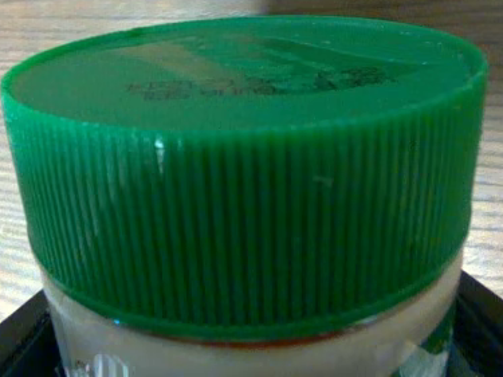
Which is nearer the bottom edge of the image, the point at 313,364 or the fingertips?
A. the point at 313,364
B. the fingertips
A.
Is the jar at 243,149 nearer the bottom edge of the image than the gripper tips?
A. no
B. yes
A.
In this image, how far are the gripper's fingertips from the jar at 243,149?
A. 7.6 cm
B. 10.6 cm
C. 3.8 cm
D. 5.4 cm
D.
